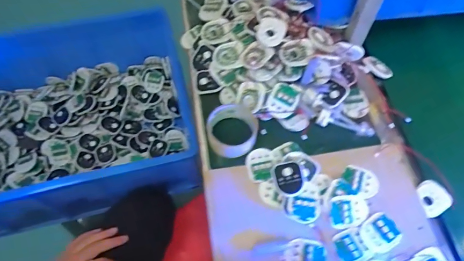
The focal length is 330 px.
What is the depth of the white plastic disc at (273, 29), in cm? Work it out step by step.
Endpoints: (256, 32), (286, 32)
Actual size ≈ 5.5 cm
Apparent size = 286 − 256 = 30 px
Distance from the camera = focal length × actual size ÷ apparent size = 330 × 5.5 ÷ 30 = 60.5 cm
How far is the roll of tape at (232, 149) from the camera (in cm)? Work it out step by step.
Endpoints: (232, 103), (232, 158)
Actual size ≈ 9.2 cm
Apparent size = 158 − 103 = 55 px
Distance from the camera = focal length × actual size ÷ apparent size = 330 × 9.2 ÷ 55 = 55.2 cm
